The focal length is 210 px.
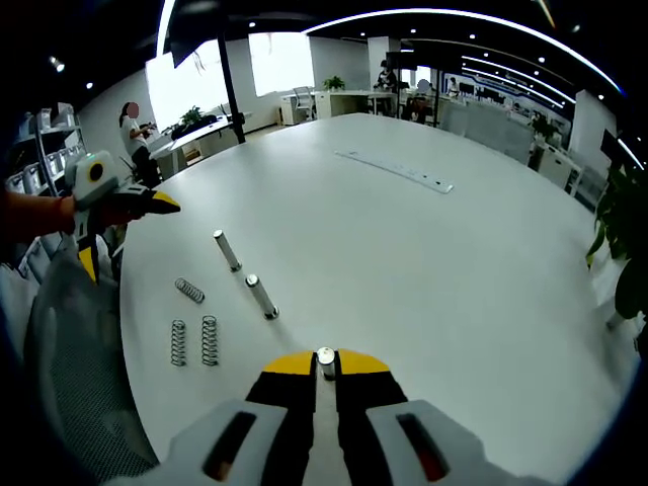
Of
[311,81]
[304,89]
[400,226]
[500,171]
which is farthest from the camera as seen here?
[311,81]

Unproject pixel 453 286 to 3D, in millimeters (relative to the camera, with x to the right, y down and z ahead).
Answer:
(143, 39, 211)

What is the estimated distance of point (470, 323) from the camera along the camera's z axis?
175 mm

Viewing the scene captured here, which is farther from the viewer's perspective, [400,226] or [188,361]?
[400,226]

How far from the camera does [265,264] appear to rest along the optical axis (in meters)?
0.26

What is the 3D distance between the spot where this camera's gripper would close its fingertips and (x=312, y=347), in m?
0.06

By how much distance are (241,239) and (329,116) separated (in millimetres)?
3881

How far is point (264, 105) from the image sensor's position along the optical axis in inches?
154.74

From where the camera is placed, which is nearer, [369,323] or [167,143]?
[369,323]

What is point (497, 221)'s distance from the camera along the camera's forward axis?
28.5cm

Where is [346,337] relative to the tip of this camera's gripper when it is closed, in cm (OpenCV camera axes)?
(1.4, 1.7, 5.9)

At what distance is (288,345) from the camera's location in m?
0.18

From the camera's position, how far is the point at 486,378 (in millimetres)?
131

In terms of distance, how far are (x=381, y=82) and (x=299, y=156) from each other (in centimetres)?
419.3

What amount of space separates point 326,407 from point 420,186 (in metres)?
0.38

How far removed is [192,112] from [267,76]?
250.9cm

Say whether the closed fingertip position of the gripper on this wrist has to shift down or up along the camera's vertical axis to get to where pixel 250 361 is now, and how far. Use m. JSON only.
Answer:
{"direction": "down", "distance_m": 0.041}

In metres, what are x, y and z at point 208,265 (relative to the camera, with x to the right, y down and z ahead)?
(-0.165, 0.020, 0.262)

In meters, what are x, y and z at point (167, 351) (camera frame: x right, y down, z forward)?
(-0.181, 0.113, 0.170)

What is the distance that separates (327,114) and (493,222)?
3.92 metres

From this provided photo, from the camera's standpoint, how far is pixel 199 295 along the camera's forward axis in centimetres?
21.8

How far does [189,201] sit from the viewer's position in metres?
0.41

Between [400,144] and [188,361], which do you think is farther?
[400,144]

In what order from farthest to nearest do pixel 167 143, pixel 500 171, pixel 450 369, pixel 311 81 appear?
pixel 311 81
pixel 167 143
pixel 500 171
pixel 450 369

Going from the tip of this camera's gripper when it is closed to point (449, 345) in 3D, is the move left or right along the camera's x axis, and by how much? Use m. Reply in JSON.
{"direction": "right", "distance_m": 0.111}

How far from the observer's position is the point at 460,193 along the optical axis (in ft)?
1.14

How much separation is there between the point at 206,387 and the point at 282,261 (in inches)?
6.74
